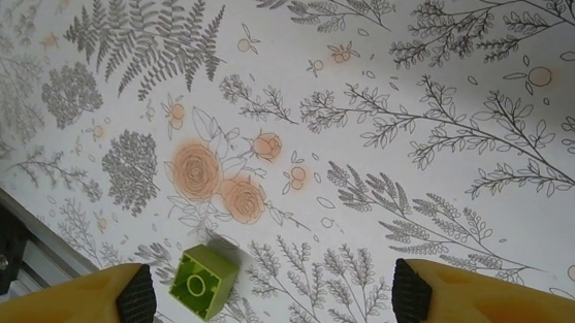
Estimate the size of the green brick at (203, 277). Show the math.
Actual span ≈ 3.7 cm
Opposite edges: (187, 306), (218, 254)
Apparent span = √((218 - 187)² + (306 - 254)²) = 61 px
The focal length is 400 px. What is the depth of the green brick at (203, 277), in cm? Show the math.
Depth = focal length · actual span / apparent span = 400 · 3.7 / 61 = 24.3 cm
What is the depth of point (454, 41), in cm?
20.0
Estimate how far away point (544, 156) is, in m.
0.183
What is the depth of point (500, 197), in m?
0.191
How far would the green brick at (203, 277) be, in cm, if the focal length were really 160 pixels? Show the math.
Depth = focal length · actual span / apparent span = 160 · 3.7 / 61 = 9.7 cm
